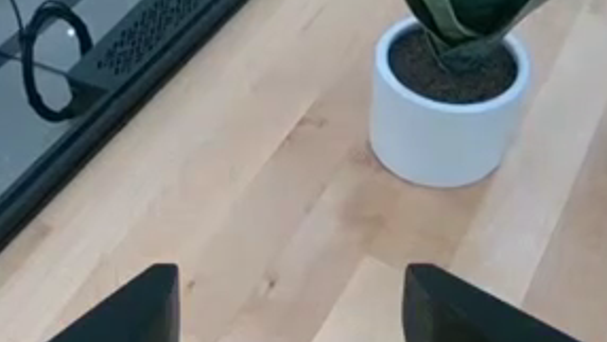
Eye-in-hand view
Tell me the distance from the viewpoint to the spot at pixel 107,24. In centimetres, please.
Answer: Looks like 199.6 centimeters.
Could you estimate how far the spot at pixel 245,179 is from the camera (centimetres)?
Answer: Close to 47.7 centimeters.
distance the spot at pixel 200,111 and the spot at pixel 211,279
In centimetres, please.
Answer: ~14.7 centimeters
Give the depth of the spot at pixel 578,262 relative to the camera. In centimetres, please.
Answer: About 43.4 centimeters from the camera.
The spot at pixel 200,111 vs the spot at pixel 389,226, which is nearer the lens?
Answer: Looks like the spot at pixel 389,226.
